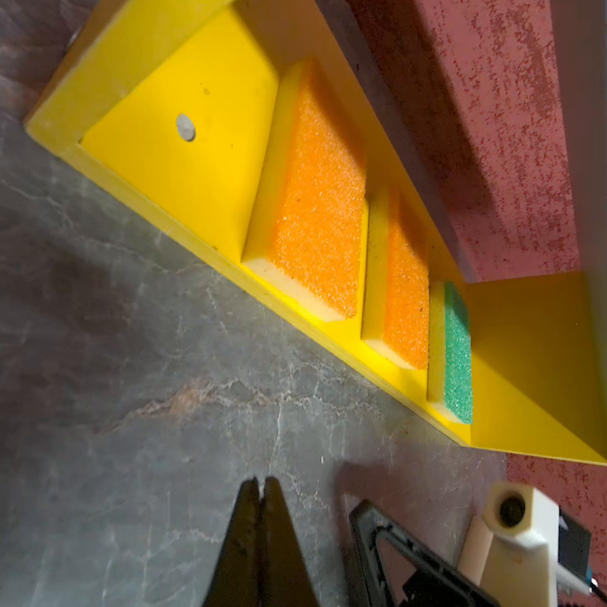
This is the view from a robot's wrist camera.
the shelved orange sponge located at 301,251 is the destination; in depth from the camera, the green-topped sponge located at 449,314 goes closer
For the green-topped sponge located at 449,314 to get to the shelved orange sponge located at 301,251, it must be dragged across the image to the left.
